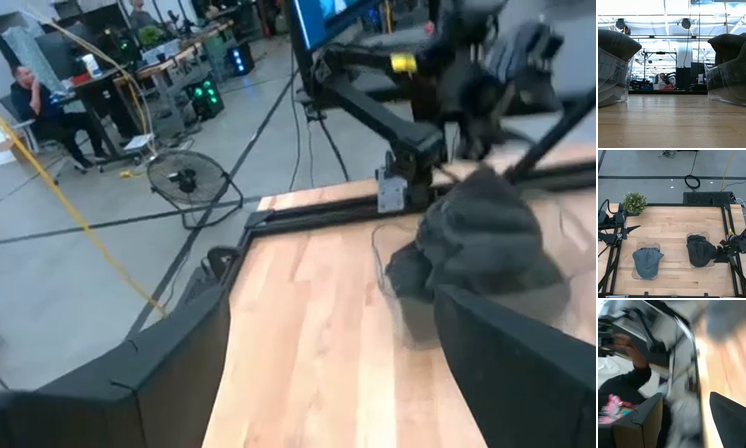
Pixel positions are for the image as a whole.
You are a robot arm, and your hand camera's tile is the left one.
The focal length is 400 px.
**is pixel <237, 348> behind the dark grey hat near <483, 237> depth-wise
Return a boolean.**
True

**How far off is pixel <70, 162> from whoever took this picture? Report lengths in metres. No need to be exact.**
Pixel <70, 162> lies at roughly 5.26 metres from the camera.

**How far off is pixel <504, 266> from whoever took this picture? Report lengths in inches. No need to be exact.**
Seen from the camera, pixel <504, 266> lies at a depth of 18 inches.

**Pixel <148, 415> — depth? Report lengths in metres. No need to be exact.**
The estimated depth of pixel <148, 415> from the camera is 0.06 metres.

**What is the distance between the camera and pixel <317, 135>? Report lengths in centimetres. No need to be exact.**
Pixel <317, 135> sits 381 centimetres from the camera.

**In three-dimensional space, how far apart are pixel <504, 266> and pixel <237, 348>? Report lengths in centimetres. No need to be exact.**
Going straight from pixel <504, 266> to pixel <237, 348> covers 41 centimetres.

